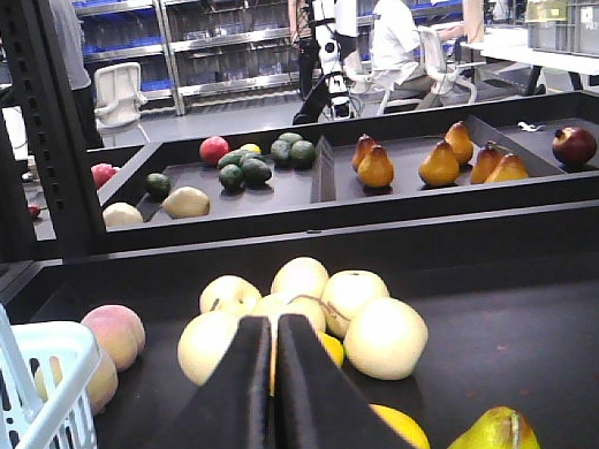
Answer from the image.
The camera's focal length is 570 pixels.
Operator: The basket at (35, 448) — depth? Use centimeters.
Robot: about 33.3 centimetres
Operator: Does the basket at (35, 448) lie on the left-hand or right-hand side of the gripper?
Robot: left
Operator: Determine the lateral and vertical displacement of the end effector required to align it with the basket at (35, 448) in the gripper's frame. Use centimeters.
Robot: left 13.4 centimetres; down 17.4 centimetres
